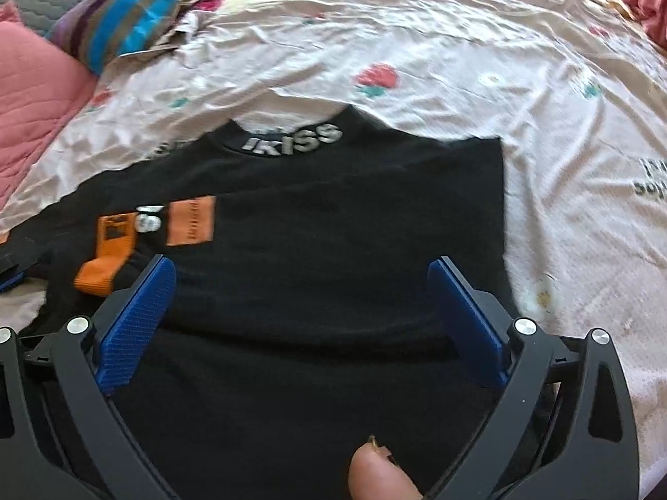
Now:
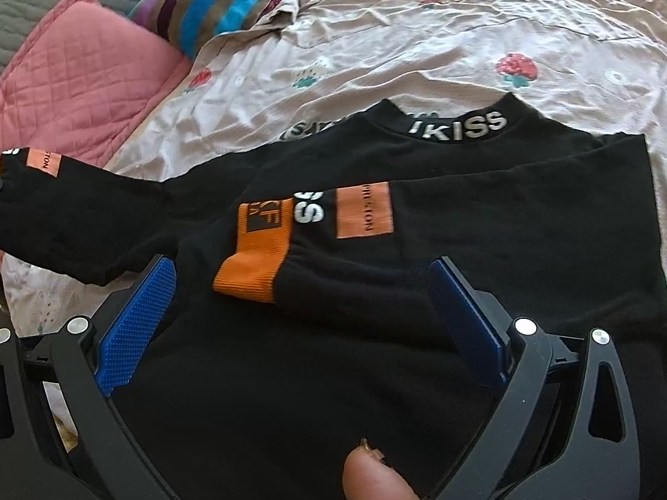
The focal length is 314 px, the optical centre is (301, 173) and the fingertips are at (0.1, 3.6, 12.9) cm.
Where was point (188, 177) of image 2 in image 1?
[75, 193]
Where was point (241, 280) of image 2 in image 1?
[92, 280]
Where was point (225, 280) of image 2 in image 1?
[82, 280]
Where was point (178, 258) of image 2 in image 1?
[50, 265]
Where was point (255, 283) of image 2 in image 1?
[100, 282]
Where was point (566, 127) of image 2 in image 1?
[408, 135]
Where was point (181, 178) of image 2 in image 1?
[72, 195]
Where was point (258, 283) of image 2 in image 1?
[102, 282]
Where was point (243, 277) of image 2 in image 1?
[94, 278]
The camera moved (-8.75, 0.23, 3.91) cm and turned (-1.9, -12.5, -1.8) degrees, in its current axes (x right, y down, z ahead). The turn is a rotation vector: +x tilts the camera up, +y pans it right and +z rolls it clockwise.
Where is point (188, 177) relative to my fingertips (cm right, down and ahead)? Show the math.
Same point in image 1: (75, 193)
Lens distortion: too large to triangulate
Estimated depth: about 34.5 cm
Right of the camera: about -13.1 cm
Down from the camera: about 0.5 cm
Offset = (right, down, depth) - fingertips = (-13.1, 0.5, 34.5) - (0.1, 3.6, 12.9) = (-13.2, -3.1, 21.6) cm
Between the fingers? no
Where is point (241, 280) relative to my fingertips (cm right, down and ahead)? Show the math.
Same point in image 1: (92, 280)
Lens distortion: too large to triangulate
Estimated depth: about 20.9 cm
Right of the camera: about -4.2 cm
Down from the camera: about 7.6 cm
Offset = (right, down, depth) - fingertips = (-4.2, 7.6, 20.9) - (0.1, 3.6, 12.9) = (-4.3, 4.0, 8.0) cm
Between the fingers? no
